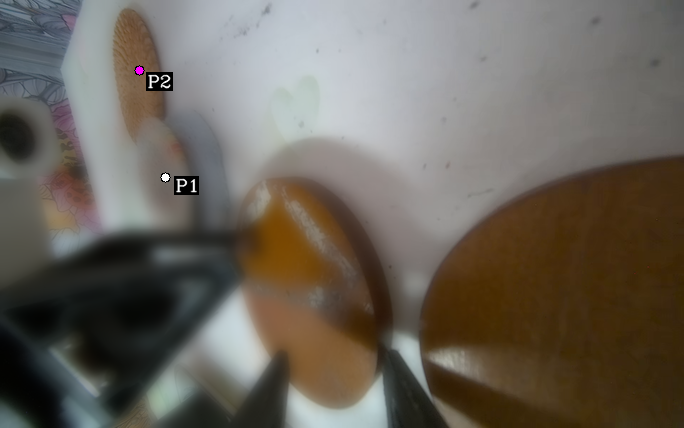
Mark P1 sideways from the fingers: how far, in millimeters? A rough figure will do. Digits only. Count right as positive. -140
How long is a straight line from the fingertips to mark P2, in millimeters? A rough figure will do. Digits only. 272
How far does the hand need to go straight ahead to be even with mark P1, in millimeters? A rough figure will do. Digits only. 137
